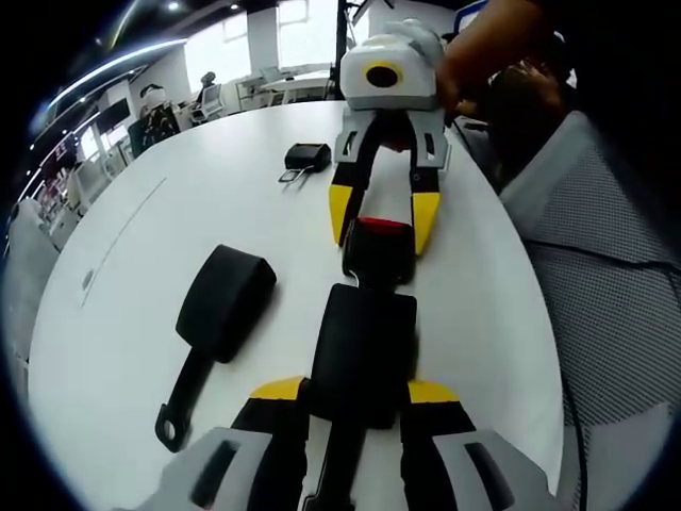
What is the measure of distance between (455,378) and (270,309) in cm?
13.2

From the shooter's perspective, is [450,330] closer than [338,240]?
Yes

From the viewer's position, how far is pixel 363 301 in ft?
0.370

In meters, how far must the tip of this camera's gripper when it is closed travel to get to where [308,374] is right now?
0.030

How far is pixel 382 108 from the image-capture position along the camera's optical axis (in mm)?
157

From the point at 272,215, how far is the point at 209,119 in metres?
3.976

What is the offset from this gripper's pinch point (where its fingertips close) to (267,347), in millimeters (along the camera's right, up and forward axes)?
(-56, 10, 17)

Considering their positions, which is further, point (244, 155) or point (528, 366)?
point (244, 155)

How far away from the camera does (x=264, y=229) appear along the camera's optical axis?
0.192 m

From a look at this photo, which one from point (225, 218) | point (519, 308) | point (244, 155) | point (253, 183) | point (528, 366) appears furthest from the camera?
point (244, 155)

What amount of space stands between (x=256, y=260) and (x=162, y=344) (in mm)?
109

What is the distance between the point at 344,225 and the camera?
0.176 metres

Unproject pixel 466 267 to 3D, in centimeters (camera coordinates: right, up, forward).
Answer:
(9.7, 0.3, 16.9)

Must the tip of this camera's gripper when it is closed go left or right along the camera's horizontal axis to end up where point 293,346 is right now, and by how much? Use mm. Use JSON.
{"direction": "left", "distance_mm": 39}

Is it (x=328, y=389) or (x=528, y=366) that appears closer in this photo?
(x=328, y=389)

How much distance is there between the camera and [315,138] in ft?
1.072

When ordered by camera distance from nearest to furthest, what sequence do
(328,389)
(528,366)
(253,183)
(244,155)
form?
(328,389)
(528,366)
(253,183)
(244,155)

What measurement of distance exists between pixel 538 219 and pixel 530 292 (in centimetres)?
9.7

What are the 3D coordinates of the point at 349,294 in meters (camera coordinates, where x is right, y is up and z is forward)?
(0.000, -0.012, 0.116)

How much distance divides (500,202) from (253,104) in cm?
460.4

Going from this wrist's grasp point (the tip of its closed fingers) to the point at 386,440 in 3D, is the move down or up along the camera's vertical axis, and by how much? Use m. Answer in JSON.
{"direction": "down", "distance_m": 0.037}

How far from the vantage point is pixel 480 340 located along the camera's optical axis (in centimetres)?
13.4

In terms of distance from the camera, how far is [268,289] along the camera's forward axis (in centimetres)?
15.2

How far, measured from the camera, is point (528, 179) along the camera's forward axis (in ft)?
0.647

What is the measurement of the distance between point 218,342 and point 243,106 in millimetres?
4732

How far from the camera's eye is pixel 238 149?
0.315 meters

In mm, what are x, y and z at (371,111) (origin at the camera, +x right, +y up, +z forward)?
(20, 142, 163)
